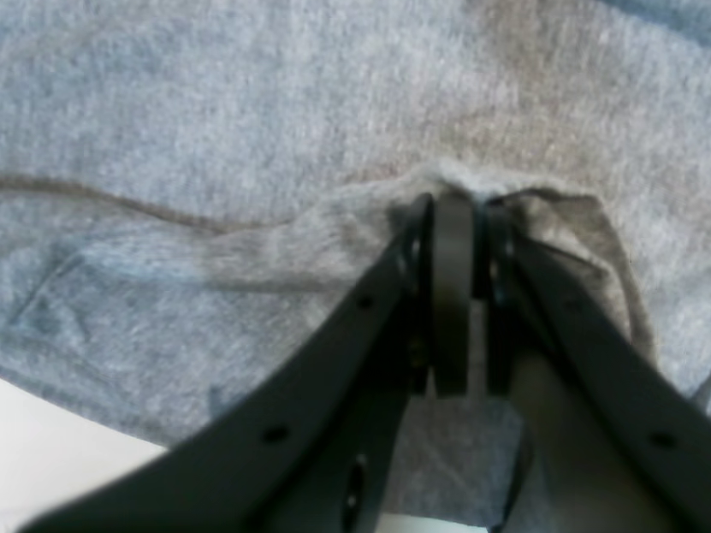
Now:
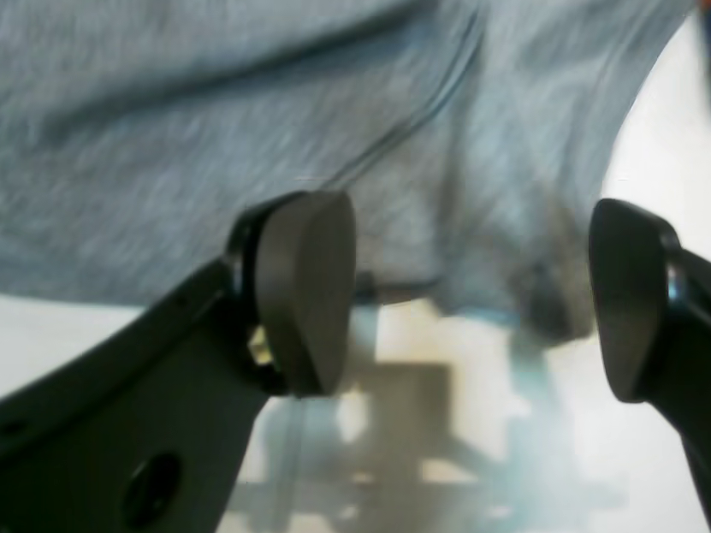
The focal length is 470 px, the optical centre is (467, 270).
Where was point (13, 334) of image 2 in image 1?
[80, 438]
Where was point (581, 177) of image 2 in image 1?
hidden
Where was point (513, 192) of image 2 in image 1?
hidden
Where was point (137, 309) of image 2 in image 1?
hidden
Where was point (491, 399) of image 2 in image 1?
out of view
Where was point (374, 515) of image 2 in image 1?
out of view
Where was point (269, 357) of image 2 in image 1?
on the gripper
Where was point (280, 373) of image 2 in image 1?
on the gripper
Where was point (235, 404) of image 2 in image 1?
on the gripper
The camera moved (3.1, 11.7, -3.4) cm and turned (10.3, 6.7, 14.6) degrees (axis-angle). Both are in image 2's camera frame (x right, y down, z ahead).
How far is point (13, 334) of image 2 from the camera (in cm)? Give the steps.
Same point in image 1: (80, 438)
Lens distortion: small
Without the rotation = (80, 438) rotated by (-10.3, -6.7, -14.6) degrees = (6, 695)
Shift in y = 695 - 334 = 361 px
Pixels from centre = 695 - 270 = 425 px
Depth = (focal length * move down - pixels from centre * move ahead) / shift = (470 * 11.7 - 425 * (-3.4)) / 361 = (5499 - (-1445)) / 361 = 6944 / 361 = 19.2 cm
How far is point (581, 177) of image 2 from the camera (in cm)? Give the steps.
Same point in image 1: hidden, so can't triangulate
Depth ~ 21.3 cm
